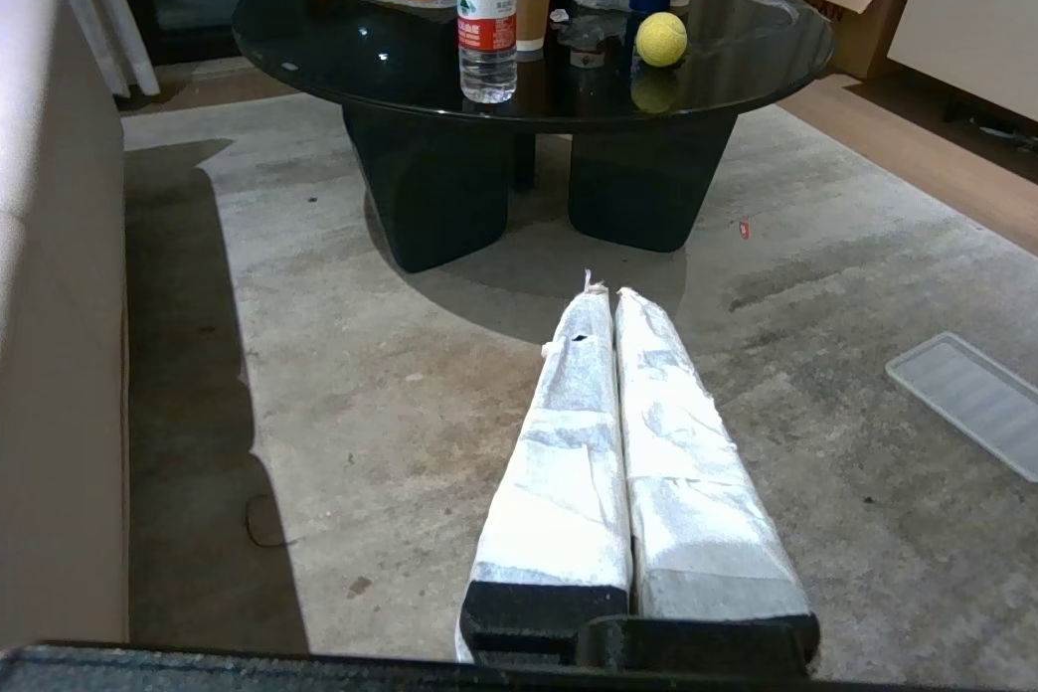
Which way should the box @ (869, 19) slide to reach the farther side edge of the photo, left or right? left
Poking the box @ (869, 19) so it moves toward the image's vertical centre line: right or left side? right
